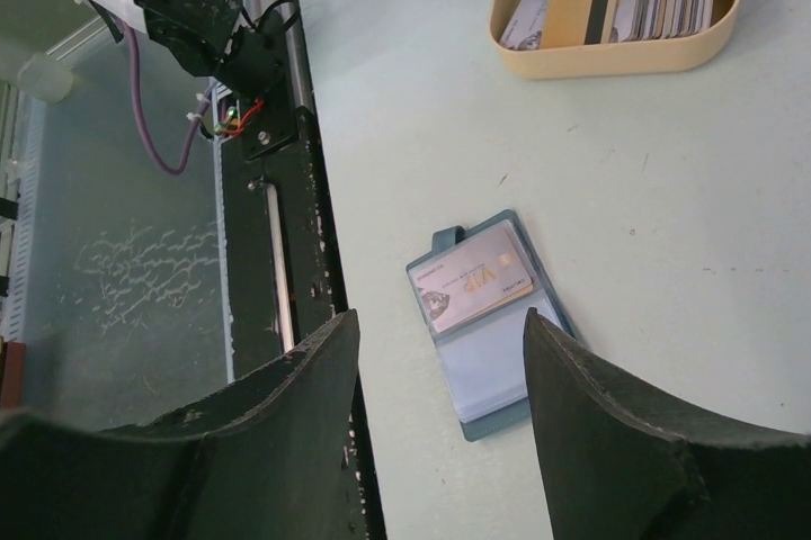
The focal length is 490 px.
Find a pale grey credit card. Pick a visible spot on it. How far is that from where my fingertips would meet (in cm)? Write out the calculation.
Where the fingertips would meet: pixel (439, 325), depth: about 14.9 cm
Pale grey credit card: pixel (474, 278), depth: about 38.7 cm
Ahead = object depth - fingertip depth = 38.7 - 14.9 = 23.8 cm
Right of the fingertips: about 2.5 cm
Down from the fingertips: about -1.0 cm
Straight-line distance = sqrt(ahead^2 + right^2 + down^2) = sqrt(23.8^2 + 2.5^2 + (-1.0)^2) = 24.0 cm
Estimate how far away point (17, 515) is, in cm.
3.4
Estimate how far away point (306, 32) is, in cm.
57.4
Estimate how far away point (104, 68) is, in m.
0.73
